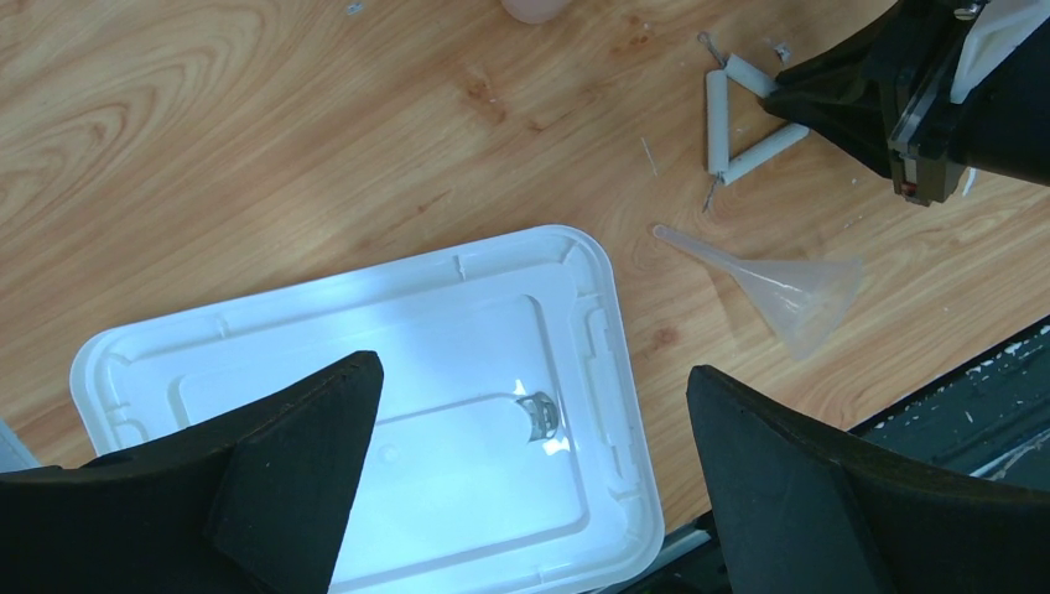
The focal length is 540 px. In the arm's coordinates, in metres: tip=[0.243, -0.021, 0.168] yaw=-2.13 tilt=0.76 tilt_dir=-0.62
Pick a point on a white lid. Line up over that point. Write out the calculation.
White lid: at (493, 512)
Spot straight below the gripper: (519, 303)
Offset right in the picture ≈ -0.014 m
Offset up in the picture ≈ -0.129 m
Picture right, in the arm's axes = (cos(yaw), sin(yaw)) = (cos(-2.13), sin(-2.13)) = (-0.531, -0.848)
Picture up, in the arm's axes = (-sin(yaw), cos(yaw)) = (0.848, -0.531)
Move = offset right × picture right + offset up × picture up = -0.014 × (-0.531, -0.848) + (-0.129) × (0.848, -0.531) = (-0.102, 0.080) m
New position = tip + move = (0.243, -0.021) + (-0.102, 0.080) = (0.141, 0.059) m
Length of the move = √((-0.102)² + 0.080²) = 0.130 m
Lined up to begin with (within 0.02 m)? 0.130 ≥ 0.02, so no
